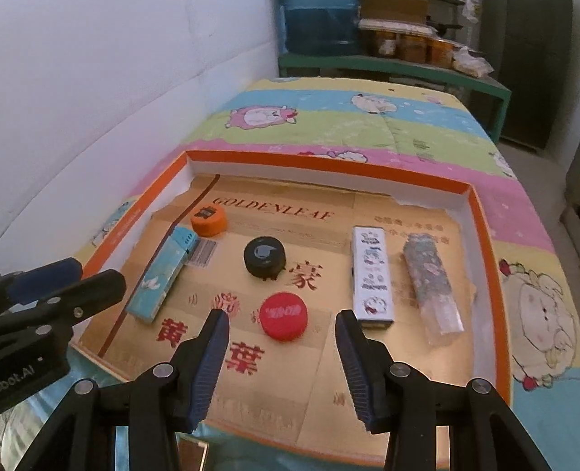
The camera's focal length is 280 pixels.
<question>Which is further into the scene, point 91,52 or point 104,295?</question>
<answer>point 91,52</answer>
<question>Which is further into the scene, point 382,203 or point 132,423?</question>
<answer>point 382,203</answer>
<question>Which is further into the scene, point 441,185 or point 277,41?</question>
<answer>point 277,41</answer>
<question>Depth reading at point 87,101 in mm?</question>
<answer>221</answer>
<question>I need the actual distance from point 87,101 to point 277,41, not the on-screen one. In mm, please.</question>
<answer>750</answer>
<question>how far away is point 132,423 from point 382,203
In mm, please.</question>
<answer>247</answer>
